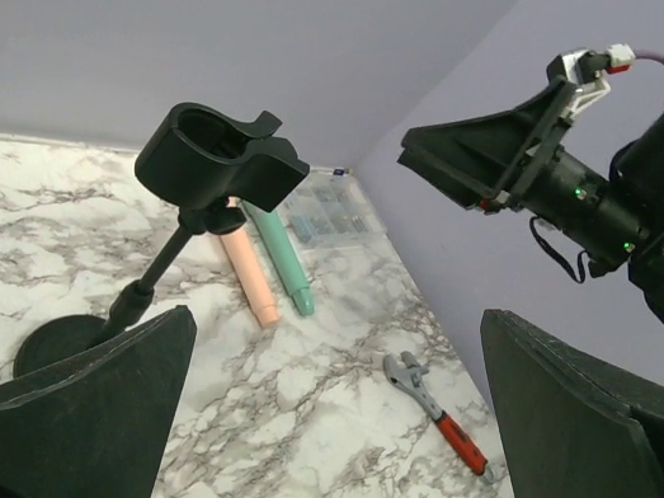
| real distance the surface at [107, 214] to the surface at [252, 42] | 28.2 centimetres. |
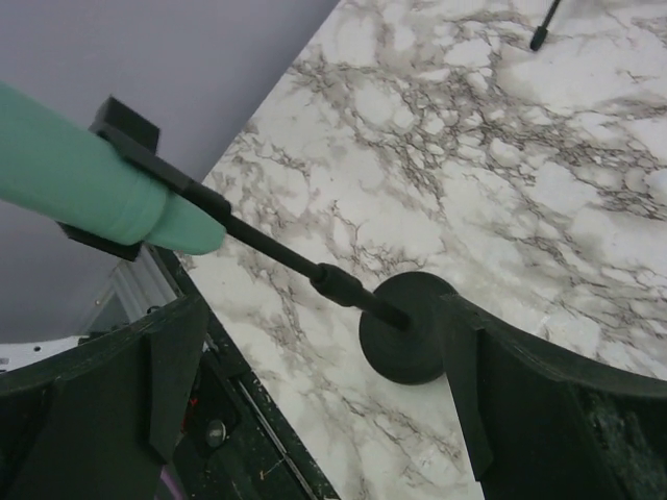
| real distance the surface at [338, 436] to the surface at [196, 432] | 19.7 centimetres. |
